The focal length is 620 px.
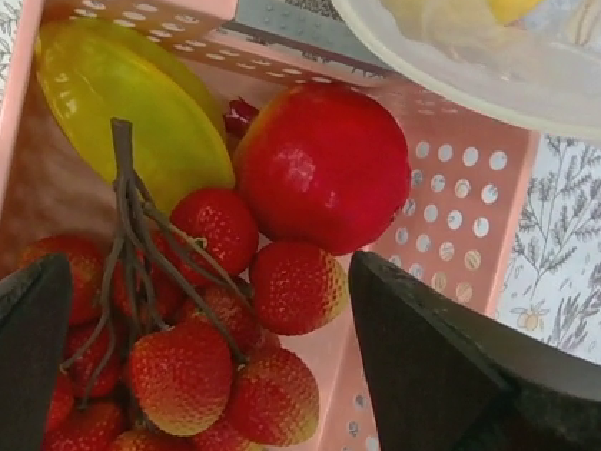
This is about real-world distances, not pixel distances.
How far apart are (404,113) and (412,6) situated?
0.331 feet

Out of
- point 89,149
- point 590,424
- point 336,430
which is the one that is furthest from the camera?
point 336,430

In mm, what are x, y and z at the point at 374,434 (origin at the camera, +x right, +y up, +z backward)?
(35, -103, -322)

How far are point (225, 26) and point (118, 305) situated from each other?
111mm

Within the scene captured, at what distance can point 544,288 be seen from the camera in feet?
1.37

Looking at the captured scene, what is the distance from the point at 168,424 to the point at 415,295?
0.428ft

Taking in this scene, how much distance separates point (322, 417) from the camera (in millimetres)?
353

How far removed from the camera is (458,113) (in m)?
0.29

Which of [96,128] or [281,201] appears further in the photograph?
[281,201]

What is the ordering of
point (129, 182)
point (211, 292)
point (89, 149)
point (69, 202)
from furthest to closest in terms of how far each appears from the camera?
point (69, 202)
point (211, 292)
point (89, 149)
point (129, 182)

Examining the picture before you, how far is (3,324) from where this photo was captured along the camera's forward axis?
9.8 cm

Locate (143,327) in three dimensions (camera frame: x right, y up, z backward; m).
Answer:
(-0.059, -0.038, -0.229)

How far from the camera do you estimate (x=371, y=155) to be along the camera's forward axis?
0.25 meters

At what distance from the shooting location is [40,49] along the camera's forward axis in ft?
0.68

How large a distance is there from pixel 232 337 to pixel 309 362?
114mm

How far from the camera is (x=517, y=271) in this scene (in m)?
0.40

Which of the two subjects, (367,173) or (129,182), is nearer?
(129,182)

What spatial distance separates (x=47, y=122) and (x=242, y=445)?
0.15 meters

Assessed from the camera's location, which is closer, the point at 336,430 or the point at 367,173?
the point at 367,173

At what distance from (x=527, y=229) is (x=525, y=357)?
1.079ft

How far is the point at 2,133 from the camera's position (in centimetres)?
17.0

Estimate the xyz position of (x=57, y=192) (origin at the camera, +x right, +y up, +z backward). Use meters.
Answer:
(-0.106, 0.014, -0.258)

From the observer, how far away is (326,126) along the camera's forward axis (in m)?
0.24
